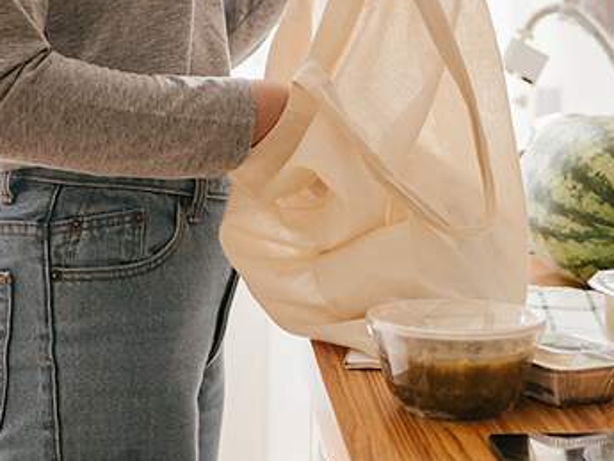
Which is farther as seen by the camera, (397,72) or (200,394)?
(200,394)

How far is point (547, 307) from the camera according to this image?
4.44ft

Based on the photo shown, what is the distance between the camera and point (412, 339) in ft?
3.15

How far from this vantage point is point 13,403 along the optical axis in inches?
44.0

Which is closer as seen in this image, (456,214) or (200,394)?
(456,214)

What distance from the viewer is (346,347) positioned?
1.18m

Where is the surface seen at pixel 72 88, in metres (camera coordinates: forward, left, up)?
(1.00, 0.17, 0.11)

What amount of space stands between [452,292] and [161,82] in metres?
0.29

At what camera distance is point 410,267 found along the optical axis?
3.59ft

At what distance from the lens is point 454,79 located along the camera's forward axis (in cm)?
107

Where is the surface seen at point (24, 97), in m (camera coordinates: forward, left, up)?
(0.99, 0.21, 0.10)

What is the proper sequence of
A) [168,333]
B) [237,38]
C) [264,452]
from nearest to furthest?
1. [168,333]
2. [237,38]
3. [264,452]

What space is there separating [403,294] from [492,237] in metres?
0.09

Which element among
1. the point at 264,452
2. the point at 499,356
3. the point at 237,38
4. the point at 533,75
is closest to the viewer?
the point at 499,356

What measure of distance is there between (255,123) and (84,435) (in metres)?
0.29

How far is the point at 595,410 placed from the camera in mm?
1007

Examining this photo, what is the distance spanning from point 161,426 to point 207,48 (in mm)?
329

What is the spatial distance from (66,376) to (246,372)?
1.51m

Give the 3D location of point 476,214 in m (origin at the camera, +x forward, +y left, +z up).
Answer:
(1.09, -0.14, 0.01)

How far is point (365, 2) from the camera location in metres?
1.10

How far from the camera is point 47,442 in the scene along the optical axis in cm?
111

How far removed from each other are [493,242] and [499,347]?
160mm

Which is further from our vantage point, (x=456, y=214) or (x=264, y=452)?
(x=264, y=452)
